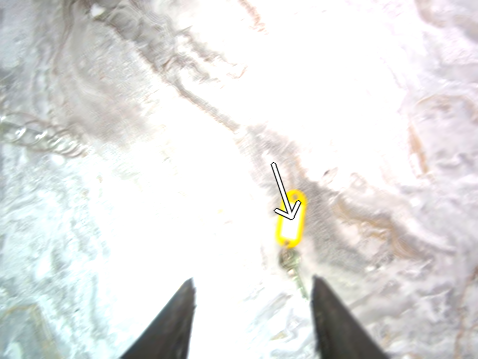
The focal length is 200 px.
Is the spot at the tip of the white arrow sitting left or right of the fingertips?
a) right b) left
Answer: a
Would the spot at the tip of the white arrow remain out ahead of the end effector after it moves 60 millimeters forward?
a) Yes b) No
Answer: a
